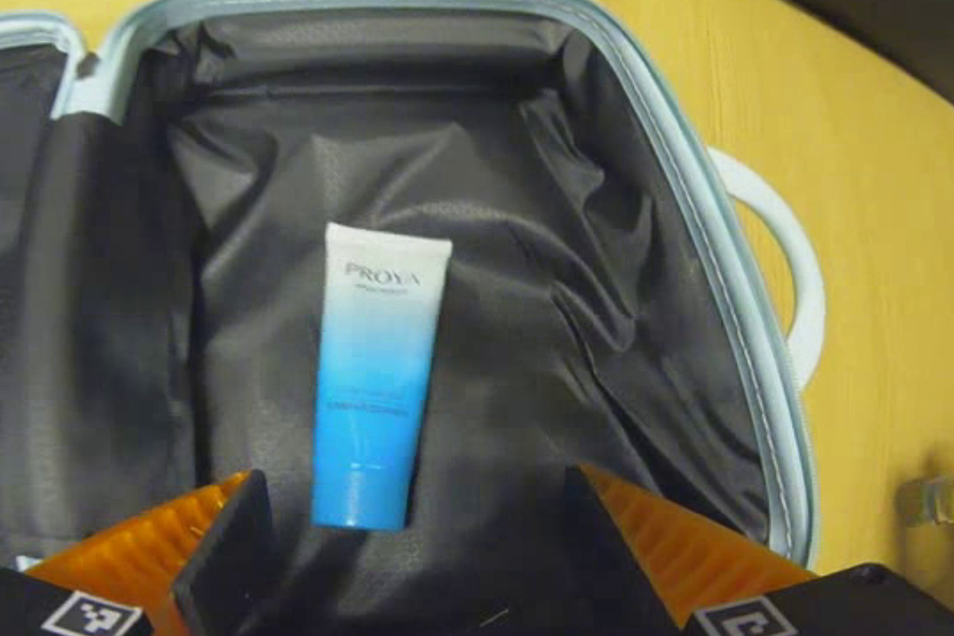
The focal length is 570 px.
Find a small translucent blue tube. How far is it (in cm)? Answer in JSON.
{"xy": [388, 267], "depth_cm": 21.5}
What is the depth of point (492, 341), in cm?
21.5
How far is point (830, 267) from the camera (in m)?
0.28
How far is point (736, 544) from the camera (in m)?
0.09
